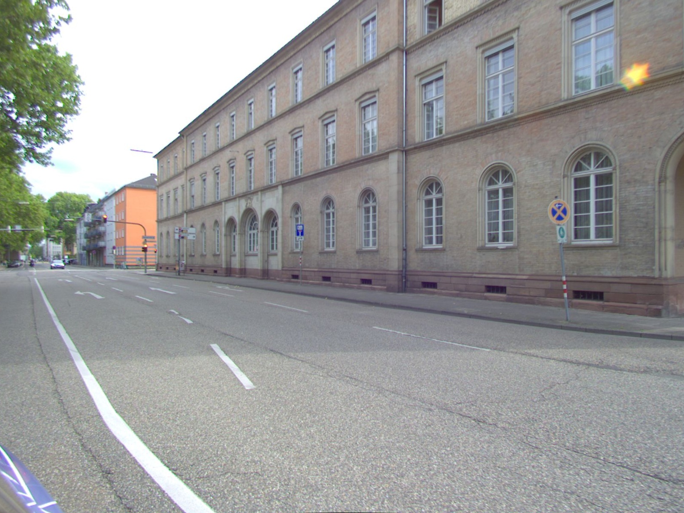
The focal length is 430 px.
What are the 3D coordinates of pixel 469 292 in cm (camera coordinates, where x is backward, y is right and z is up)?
(-1522, 457, -125)

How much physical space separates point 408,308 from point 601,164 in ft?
22.8

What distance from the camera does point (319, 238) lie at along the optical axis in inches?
893

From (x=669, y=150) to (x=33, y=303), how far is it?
2068 cm

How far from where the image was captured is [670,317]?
10.3 metres

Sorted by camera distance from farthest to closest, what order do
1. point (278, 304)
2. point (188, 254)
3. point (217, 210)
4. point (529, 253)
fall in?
1. point (188, 254)
2. point (217, 210)
3. point (278, 304)
4. point (529, 253)

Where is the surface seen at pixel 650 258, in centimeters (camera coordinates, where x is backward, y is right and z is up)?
(-1079, 792, -5)

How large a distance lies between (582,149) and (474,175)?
3686 mm

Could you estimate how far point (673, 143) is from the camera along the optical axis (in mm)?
10386

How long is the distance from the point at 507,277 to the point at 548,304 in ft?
5.24

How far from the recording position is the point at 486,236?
1496 cm

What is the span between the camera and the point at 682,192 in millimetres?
11171

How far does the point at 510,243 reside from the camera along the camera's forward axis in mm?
14194

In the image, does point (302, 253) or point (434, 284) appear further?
point (302, 253)

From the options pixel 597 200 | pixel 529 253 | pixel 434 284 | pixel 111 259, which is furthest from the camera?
pixel 111 259

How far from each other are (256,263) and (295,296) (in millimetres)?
11692

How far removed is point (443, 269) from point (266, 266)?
15.0 m

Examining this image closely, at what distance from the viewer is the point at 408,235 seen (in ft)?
58.3

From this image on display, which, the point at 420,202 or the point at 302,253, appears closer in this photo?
the point at 420,202

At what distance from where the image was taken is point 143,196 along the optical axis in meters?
66.9

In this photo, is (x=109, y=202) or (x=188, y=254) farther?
(x=109, y=202)

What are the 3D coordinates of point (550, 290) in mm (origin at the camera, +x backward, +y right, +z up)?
(-12762, 6317, -979)

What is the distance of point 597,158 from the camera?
12198mm
